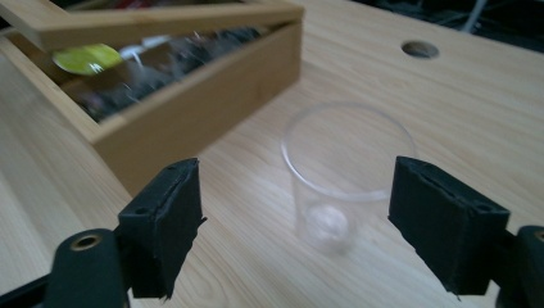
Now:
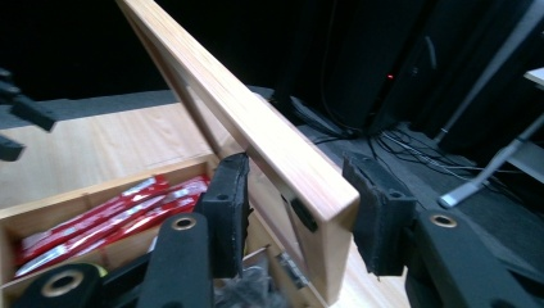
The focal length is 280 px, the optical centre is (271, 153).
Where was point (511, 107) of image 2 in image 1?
out of view
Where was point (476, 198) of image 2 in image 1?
hidden
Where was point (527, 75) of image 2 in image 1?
out of view
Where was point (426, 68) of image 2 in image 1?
out of view
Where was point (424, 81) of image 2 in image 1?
out of view
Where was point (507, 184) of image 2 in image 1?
[500, 19]
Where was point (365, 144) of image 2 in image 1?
hidden
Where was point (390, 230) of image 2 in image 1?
on the gripper
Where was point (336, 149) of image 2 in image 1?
hidden
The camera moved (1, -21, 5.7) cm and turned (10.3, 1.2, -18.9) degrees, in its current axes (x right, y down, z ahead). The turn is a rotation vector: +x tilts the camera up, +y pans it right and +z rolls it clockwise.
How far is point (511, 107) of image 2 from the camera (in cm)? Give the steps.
Same point in image 1: out of view, so can't triangulate
Depth ≈ 166.2 cm
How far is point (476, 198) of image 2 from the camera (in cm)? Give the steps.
Same point in image 1: hidden, so can't triangulate
Depth ≈ 165.7 cm
